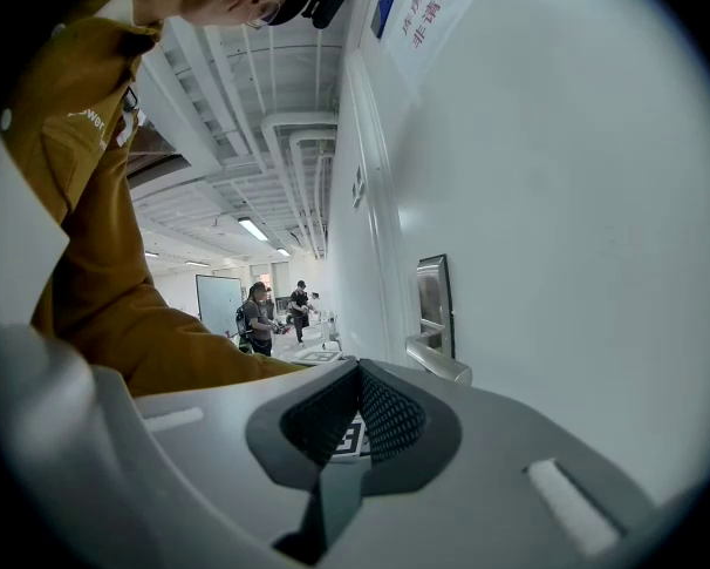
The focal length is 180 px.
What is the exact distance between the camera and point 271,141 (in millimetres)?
1013

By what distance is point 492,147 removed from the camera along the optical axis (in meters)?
0.11

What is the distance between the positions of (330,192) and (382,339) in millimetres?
1780

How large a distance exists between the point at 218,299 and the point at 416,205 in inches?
106.20

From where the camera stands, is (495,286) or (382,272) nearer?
(495,286)

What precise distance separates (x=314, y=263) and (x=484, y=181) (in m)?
4.32

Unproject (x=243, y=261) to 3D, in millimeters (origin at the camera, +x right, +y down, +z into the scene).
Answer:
(-3063, -620, 4380)

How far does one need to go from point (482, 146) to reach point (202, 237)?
15.788 feet

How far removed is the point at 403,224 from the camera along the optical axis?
0.33 m

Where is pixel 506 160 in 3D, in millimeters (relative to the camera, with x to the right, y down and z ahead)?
(134, -110, 106)

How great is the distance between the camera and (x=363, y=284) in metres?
0.74

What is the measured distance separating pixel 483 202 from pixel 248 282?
17.086 feet

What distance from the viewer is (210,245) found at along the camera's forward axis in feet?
12.15

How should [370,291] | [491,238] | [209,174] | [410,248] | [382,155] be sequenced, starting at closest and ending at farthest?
[491,238]
[410,248]
[382,155]
[370,291]
[209,174]

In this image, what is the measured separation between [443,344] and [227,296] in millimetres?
2927

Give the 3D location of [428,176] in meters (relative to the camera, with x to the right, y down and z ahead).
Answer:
(0.109, -0.161, 0.226)

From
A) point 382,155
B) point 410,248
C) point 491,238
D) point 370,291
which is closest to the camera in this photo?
point 491,238

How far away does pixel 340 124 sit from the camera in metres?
0.85

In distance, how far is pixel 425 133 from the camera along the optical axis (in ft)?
0.67

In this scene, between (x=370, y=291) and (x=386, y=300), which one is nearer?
(x=386, y=300)

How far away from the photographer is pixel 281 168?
53.42 inches

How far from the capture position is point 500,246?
0.449ft

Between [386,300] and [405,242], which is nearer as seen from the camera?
[405,242]
